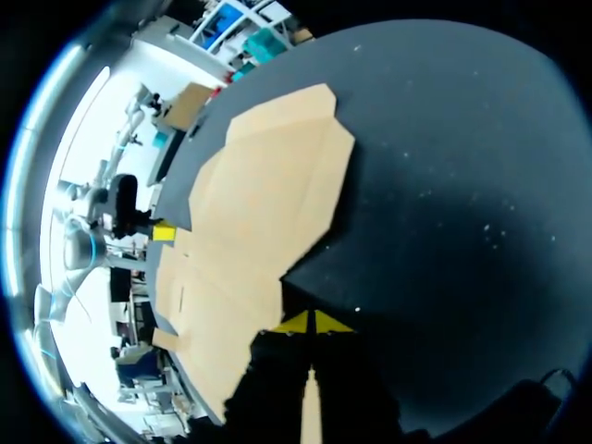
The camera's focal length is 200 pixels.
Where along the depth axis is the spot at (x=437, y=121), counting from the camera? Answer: 3.6 in.
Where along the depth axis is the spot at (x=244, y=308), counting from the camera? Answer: 6.0 in.
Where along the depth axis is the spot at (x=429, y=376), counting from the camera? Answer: 2.7 in.
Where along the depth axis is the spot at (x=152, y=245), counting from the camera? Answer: 18.7 in.
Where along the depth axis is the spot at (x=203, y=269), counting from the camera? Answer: 8.1 in.
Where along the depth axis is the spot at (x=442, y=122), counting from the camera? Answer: 3.5 in.
